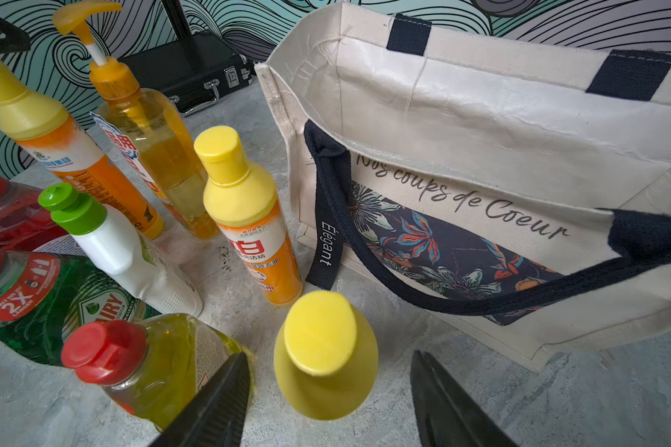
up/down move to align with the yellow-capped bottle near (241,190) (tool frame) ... Up by 0.03 m
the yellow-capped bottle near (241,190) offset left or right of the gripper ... Left by 0.06 m
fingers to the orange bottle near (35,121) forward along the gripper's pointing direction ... 0.19 m
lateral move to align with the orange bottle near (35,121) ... Left by 0.28 m
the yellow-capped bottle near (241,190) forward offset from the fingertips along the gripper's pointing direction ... 0.10 m
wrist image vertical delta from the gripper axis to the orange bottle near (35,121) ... Up by 0.06 m
